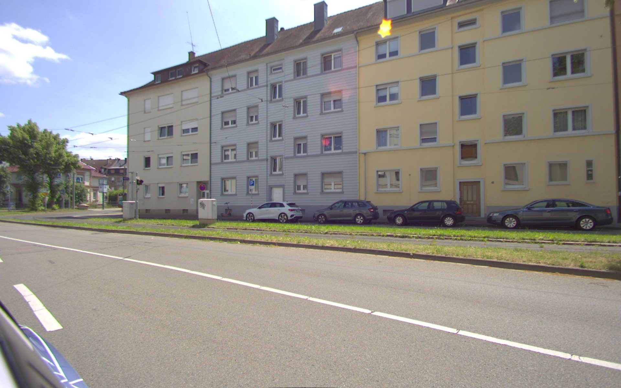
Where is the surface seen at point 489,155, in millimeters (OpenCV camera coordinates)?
(11279, -2230, 19830)

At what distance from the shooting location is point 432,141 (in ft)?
79.0

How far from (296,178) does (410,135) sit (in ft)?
30.9

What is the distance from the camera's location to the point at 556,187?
60.4ft

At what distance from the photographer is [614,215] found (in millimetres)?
13774

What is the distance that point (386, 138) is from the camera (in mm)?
23451

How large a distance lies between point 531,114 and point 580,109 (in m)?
2.29

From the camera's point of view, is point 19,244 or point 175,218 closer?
point 19,244

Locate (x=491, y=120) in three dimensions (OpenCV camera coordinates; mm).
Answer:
(11424, -4310, 19801)

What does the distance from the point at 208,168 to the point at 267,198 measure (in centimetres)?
726

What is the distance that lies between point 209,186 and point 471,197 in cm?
2212

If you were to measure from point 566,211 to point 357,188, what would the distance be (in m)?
12.1

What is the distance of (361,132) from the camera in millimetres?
23691

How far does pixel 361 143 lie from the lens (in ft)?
77.5

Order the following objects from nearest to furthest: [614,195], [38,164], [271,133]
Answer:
[614,195] → [271,133] → [38,164]

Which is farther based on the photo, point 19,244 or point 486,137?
point 486,137

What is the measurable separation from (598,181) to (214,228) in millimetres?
21029

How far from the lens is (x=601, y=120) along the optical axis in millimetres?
17436

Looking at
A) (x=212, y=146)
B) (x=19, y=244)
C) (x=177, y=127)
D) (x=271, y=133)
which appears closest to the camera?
(x=19, y=244)

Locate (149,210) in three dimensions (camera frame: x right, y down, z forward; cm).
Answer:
(-1660, 178, 3440)

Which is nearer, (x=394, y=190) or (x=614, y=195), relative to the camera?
(x=614, y=195)

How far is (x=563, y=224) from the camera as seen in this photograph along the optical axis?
14418 millimetres

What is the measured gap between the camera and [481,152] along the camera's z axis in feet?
66.1
